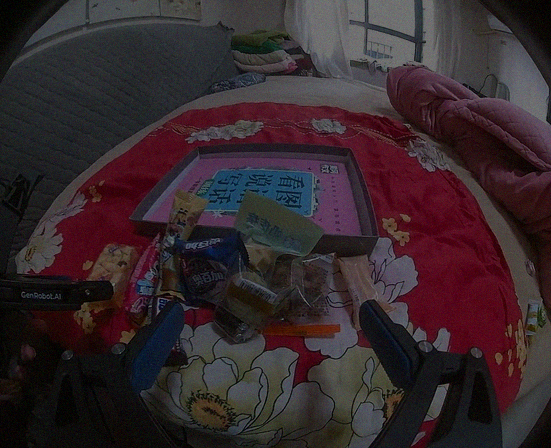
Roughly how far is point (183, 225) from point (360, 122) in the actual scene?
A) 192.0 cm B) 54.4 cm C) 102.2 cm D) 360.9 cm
B
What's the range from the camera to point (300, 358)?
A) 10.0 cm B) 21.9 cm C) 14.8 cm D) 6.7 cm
C
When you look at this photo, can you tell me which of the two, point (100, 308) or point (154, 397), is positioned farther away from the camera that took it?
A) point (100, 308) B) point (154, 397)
A
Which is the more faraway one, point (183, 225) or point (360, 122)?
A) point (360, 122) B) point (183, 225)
A
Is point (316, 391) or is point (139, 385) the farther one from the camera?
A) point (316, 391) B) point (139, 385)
A
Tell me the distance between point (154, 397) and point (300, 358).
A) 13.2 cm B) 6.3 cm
A
